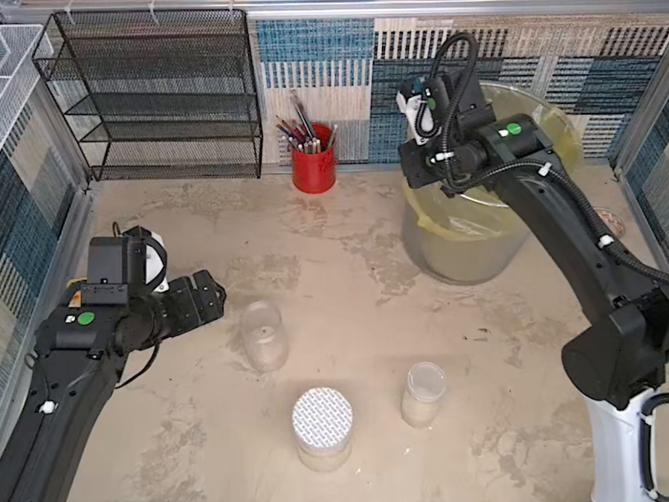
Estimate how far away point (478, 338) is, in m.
0.98
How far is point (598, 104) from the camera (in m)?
1.16
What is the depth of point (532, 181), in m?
0.58
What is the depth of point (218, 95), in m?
1.12
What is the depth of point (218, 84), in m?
1.11
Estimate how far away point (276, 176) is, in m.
1.22
